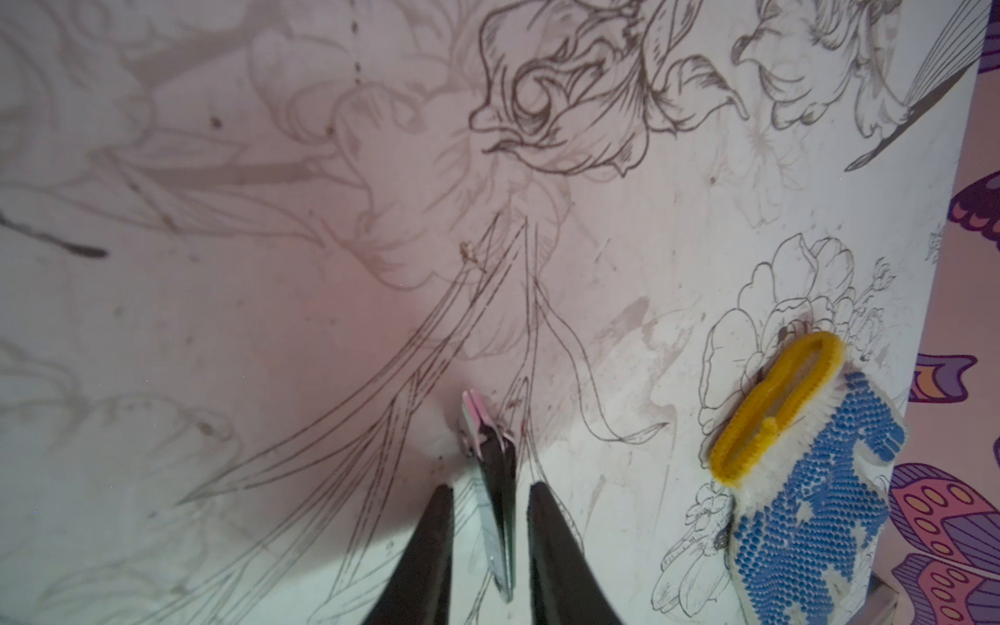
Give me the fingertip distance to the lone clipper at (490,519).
0.4 cm, roughly.

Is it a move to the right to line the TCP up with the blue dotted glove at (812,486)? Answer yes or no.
Yes.

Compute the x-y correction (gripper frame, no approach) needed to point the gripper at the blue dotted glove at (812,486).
Move the gripper 15.7 cm right and 6.4 cm down.

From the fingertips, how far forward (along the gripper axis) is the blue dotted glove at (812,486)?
About 5.6 cm, forward only.

